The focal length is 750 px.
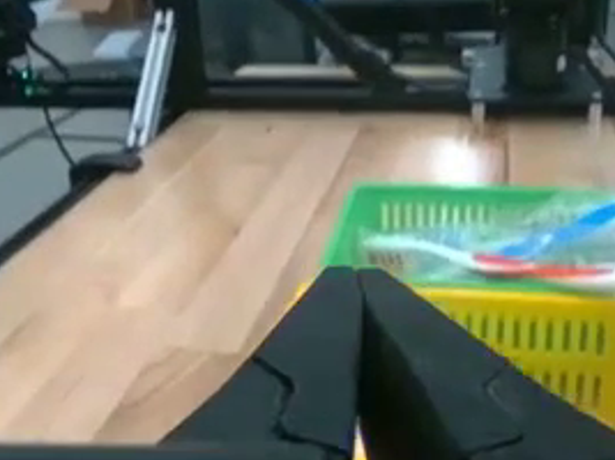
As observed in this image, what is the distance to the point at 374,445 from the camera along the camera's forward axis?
9.2 centimetres

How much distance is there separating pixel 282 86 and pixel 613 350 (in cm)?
54.4

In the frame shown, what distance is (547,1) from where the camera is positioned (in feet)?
2.176

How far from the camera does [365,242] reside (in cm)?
41.9

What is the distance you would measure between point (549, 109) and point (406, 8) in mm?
390

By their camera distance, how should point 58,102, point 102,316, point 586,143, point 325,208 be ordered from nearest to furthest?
1. point 102,316
2. point 325,208
3. point 586,143
4. point 58,102

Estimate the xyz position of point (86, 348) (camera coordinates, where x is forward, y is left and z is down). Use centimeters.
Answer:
(41.8, 12.3, 6.5)

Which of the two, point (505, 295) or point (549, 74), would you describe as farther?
point (549, 74)

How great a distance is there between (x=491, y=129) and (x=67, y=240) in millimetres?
389

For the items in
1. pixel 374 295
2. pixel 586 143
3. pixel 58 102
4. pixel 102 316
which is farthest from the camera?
pixel 58 102

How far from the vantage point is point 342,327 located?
0.085m

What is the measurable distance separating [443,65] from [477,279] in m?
0.510

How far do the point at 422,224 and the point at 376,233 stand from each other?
40 mm

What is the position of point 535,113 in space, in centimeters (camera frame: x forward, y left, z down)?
(71.5, -21.9, -11.2)

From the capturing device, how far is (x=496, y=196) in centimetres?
43.6

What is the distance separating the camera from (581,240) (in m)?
0.357

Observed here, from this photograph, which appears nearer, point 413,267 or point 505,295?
point 505,295

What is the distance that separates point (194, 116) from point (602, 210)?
0.513m

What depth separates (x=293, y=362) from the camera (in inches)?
2.95

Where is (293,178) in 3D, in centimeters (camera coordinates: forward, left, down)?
(61.7, 1.2, -4.3)

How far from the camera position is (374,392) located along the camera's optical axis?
92 mm

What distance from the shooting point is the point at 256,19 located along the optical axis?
0.998 metres

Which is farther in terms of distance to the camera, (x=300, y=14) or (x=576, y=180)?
(x=300, y=14)
